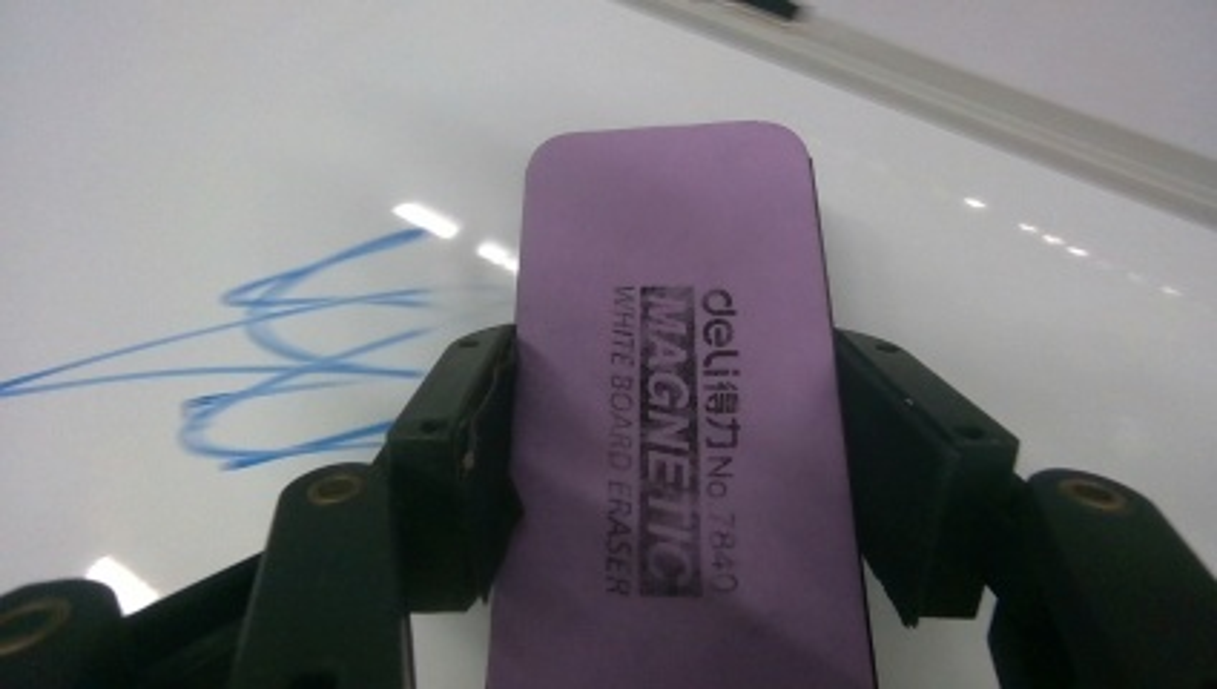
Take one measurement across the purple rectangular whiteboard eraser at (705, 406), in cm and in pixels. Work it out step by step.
True size: about 4.3 cm
Edge pixels: (515, 406), (836, 406)
Size in pixels = 836 - 515 = 321 px
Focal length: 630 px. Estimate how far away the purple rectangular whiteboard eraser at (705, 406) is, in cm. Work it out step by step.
Distance = focal length * true size / size in pixels = 630 * 4.3 / 321 = 8.4 cm
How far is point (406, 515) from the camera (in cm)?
6.9
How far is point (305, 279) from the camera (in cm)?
13.5
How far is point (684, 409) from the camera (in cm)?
8.3
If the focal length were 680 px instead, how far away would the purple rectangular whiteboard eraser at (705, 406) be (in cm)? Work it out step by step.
Distance = focal length * true size / size in pixels = 680 * 4.3 / 321 = 9.1 cm
